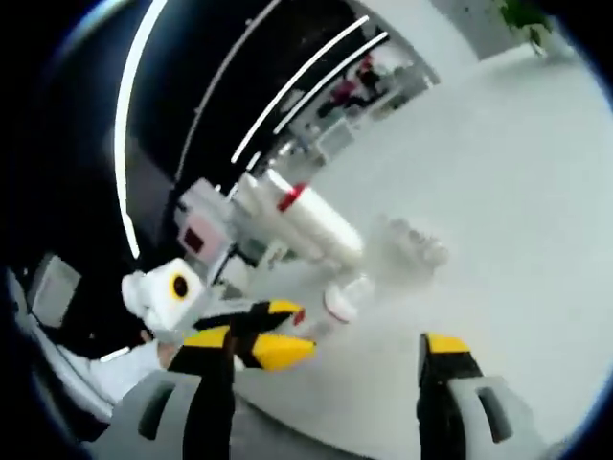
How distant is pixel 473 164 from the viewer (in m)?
0.20

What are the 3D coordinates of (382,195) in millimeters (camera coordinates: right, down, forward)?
(113, -81, 348)

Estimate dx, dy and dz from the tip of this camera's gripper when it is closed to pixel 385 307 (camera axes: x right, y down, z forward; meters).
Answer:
(0.053, 0.010, 0.058)

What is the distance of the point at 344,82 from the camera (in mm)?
3217

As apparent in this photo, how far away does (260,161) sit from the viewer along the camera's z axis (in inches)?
159.20

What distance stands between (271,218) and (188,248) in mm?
920

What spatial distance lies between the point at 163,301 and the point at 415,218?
295 millimetres

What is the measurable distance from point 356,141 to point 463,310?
103.8 centimetres

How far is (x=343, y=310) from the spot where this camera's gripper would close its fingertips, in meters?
0.02

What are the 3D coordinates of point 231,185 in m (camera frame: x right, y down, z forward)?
(-2.023, -1.260, 4.247)

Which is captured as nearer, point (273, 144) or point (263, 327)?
point (263, 327)

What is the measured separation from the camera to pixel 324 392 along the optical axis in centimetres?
16.0

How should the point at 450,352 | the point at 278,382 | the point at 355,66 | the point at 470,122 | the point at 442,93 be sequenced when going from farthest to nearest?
the point at 355,66 > the point at 442,93 > the point at 470,122 > the point at 278,382 > the point at 450,352

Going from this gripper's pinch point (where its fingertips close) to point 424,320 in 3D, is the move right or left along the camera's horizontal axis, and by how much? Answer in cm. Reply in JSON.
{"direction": "right", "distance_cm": 7.4}

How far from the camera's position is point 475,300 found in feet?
0.38

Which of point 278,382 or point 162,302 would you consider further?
point 278,382

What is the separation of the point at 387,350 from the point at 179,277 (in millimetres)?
206

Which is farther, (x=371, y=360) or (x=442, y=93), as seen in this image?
(x=442, y=93)

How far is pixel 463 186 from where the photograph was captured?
0.649 feet

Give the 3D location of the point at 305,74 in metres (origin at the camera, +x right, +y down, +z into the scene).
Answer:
(-0.288, -3.270, 3.022)

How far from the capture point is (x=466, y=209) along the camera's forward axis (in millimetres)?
174

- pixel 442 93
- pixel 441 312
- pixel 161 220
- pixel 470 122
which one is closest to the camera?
pixel 441 312

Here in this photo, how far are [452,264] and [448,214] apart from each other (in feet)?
0.23

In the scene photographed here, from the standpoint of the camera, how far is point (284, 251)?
1.936 ft

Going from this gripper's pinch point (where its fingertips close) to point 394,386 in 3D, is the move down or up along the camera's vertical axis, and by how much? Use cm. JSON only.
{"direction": "down", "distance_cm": 5.6}

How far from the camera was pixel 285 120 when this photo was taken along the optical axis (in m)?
3.60

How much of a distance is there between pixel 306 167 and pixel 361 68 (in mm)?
2707
